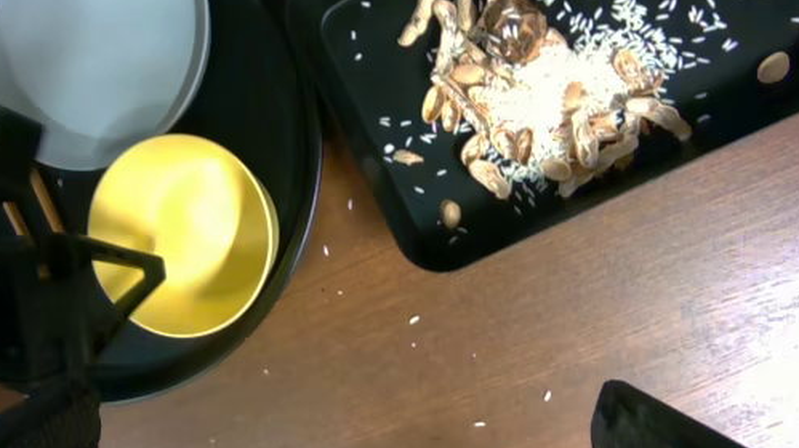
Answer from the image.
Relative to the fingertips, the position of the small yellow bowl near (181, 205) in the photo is higher.
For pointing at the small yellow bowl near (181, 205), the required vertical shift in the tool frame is down.
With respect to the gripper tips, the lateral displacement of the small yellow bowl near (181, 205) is 109 millimeters to the left.
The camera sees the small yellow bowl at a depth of 346 millimeters.
